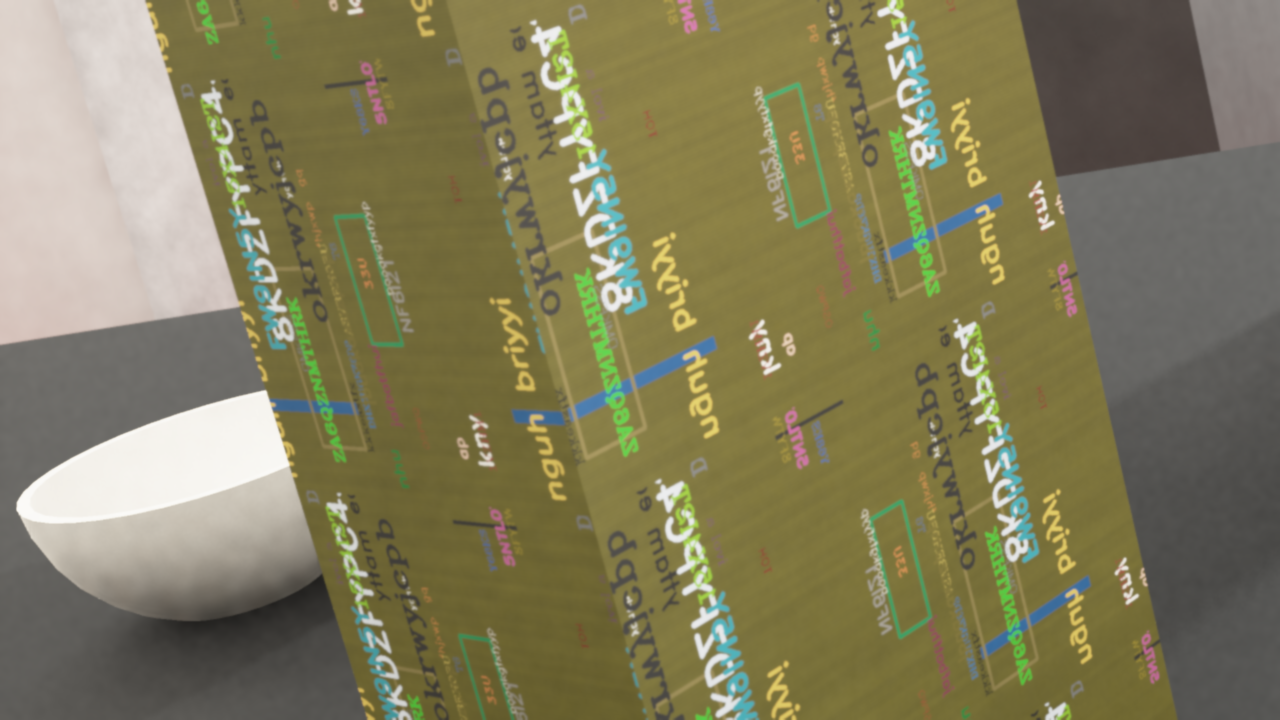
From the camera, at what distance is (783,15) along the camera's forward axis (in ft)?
1.050

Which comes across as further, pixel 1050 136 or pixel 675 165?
pixel 1050 136

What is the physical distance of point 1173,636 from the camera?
1.426 ft

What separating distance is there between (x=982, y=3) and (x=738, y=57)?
48 millimetres

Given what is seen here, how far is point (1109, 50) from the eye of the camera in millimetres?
1592

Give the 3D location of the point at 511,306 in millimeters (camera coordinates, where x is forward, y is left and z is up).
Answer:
(296, 15, 6)

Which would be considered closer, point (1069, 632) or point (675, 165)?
point (675, 165)

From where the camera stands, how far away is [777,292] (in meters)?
0.320

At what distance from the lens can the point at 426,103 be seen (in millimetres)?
294

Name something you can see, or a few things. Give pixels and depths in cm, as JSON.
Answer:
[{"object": "bowl", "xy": [186, 538], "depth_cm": 55.7}]

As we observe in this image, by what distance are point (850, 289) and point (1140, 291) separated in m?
0.339

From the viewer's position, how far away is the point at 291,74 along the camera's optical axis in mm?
312

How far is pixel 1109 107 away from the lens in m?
1.605

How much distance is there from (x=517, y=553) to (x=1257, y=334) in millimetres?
321

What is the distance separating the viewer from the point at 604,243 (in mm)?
301

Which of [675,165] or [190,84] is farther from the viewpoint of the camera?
[190,84]

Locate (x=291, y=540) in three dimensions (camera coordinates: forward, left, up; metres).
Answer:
(0.568, 0.079, -0.041)

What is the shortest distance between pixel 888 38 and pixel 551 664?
0.308 feet
